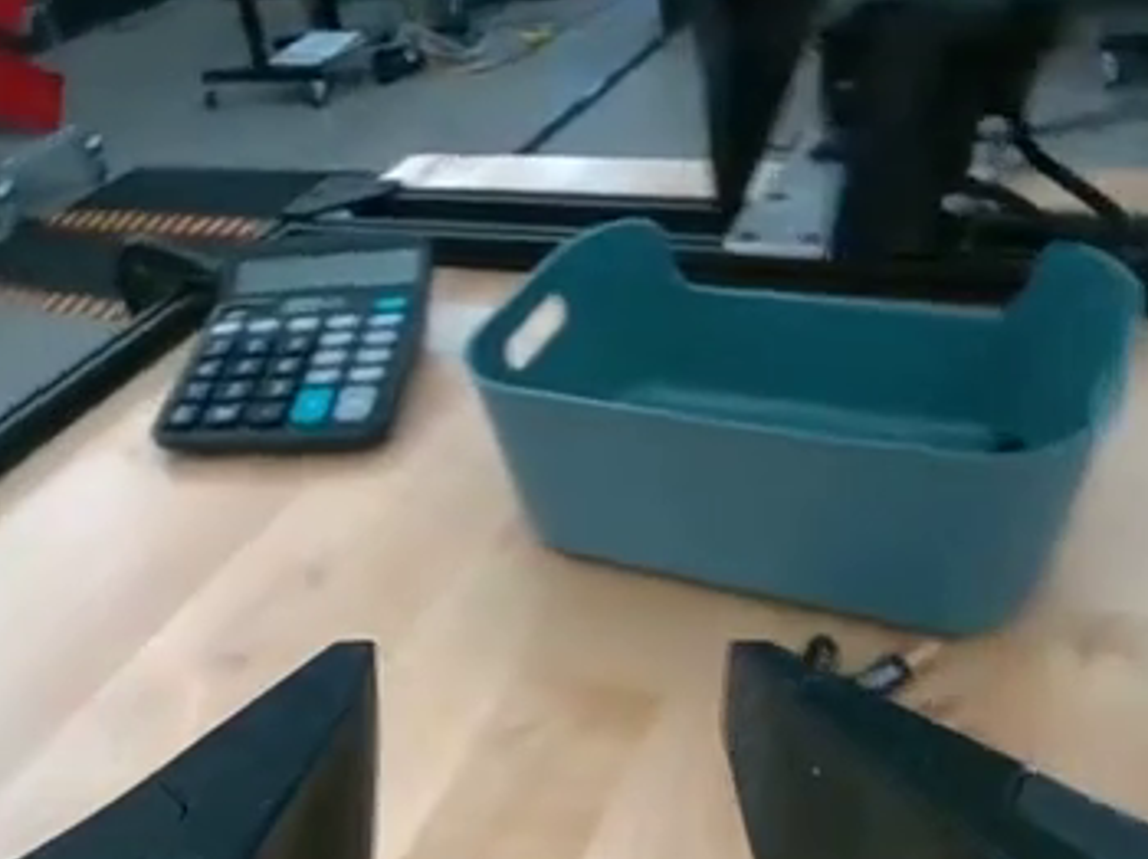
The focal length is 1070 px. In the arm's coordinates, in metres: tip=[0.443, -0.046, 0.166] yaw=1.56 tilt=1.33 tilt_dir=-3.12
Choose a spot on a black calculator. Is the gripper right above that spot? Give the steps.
Black calculator: pixel (309, 342)
Going straight down, the gripper lands: below the image
Gap right in the image ~ -0.107 m
Gap up in the image ~ 0.403 m
Image right, in the arm's axes = (cos(yaw), sin(yaw)) = (cos(1.56), sin(1.56)) = (0.011, 1.000)
Image up, in the arm's axes = (-sin(yaw), cos(yaw)) = (-1.000, 0.011)
Move = gap right * image right + gap up * image up = -0.107 * (0.011, 1.000) + 0.403 * (-1.000, 0.011) = (-0.404, -0.103) m
New position = tip + move = (0.443, -0.046) + (-0.404, -0.103) = (0.039, -0.149) m
Length of the move = sqrt((-0.404)**2 + (-0.103)**2) = 0.417 m
Lined up (within 0.02 m)? 0.417 >= 0.02, so no
